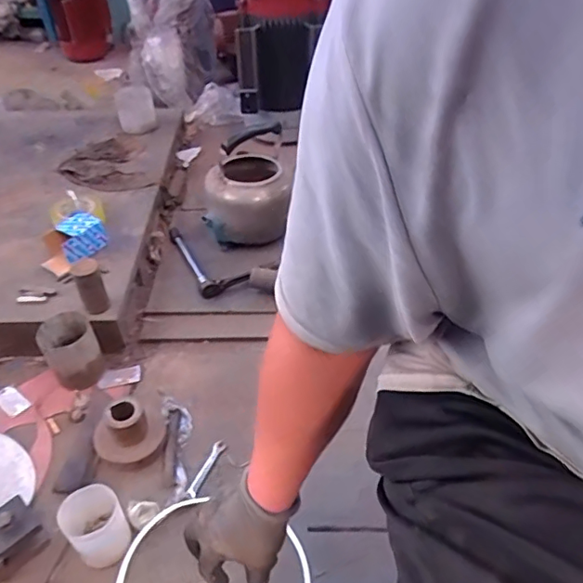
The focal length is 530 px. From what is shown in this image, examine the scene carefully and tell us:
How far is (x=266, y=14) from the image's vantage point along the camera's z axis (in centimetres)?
142.9

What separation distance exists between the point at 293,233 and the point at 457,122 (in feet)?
0.53

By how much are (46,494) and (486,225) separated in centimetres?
85.6

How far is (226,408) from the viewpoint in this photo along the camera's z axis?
38.42 inches

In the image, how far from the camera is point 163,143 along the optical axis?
164.5 cm

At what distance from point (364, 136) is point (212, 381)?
0.84 m

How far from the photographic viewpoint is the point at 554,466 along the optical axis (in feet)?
1.11

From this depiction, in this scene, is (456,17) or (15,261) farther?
(15,261)

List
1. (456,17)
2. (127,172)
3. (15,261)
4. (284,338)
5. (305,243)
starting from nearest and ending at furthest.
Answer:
(456,17) → (305,243) → (284,338) → (15,261) → (127,172)

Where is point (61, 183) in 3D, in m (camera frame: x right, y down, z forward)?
(-0.623, -0.293, 1.443)

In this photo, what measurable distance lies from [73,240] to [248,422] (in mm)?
549

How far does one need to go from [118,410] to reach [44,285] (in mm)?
401

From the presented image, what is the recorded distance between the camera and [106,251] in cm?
120.0

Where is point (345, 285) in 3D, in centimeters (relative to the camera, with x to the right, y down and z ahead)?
(3.6, -0.4, 35.0)

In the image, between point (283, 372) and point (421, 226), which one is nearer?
point (421, 226)

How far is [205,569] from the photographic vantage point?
24.78 inches

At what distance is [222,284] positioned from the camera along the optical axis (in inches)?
46.48

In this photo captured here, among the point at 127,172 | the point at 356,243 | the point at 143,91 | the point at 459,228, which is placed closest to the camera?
the point at 459,228

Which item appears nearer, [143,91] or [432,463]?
[432,463]

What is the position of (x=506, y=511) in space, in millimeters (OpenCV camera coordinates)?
(127, 130, 314)

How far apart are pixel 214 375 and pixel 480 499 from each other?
761mm

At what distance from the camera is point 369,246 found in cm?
30.4

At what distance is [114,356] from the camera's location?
1088mm
